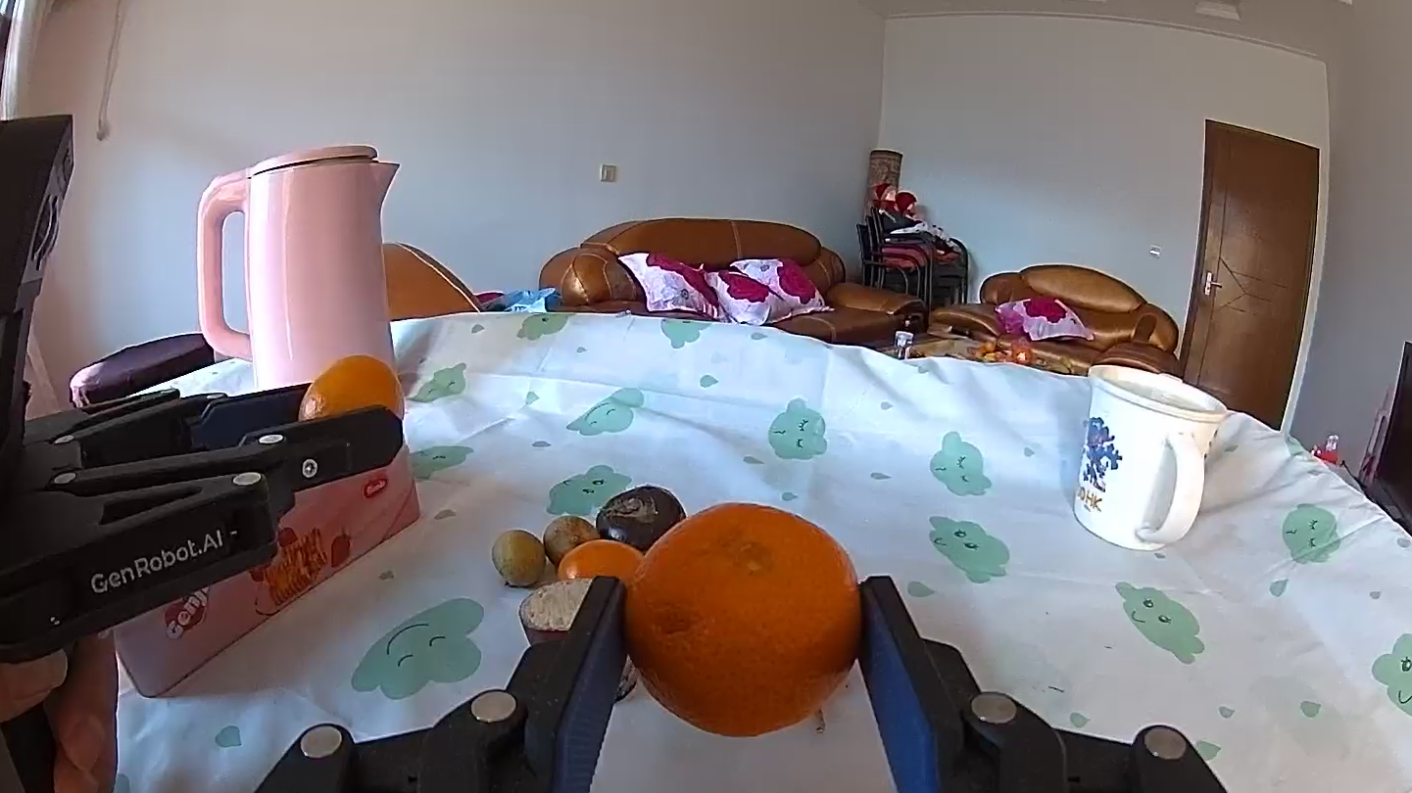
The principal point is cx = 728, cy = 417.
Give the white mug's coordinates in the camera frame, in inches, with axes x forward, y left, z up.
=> (11.1, -9.2, 0.2)
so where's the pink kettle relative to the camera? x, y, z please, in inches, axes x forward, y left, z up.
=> (14.0, 12.9, 7.0)
